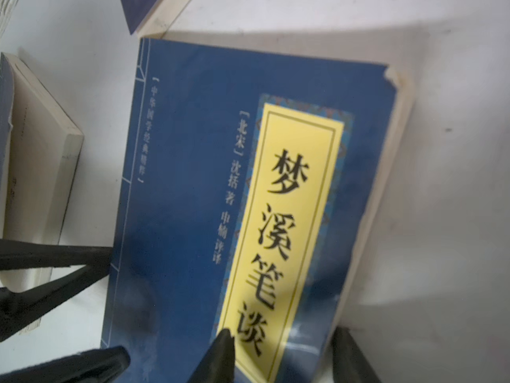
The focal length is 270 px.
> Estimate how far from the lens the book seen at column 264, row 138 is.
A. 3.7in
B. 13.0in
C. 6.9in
A
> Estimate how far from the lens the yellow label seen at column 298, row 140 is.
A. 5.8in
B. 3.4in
B
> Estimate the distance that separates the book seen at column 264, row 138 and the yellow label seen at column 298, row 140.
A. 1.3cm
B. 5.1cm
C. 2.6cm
A
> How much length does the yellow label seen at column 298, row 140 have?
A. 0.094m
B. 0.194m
A
